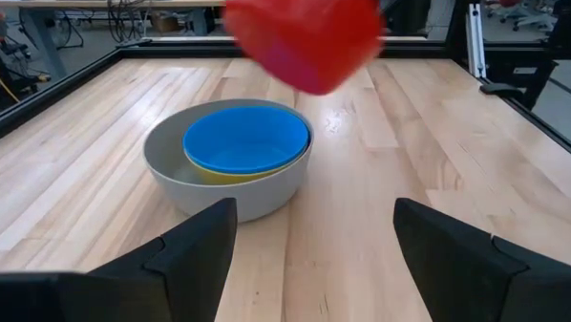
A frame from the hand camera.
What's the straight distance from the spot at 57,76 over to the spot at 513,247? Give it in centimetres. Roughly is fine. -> About 291 cm
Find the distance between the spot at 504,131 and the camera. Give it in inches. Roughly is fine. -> About 16 in
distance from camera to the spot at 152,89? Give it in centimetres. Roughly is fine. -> About 53 cm
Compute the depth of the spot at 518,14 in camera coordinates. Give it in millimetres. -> About 3483 mm
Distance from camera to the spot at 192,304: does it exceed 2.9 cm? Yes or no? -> Yes
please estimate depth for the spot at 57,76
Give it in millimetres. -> About 2306 mm
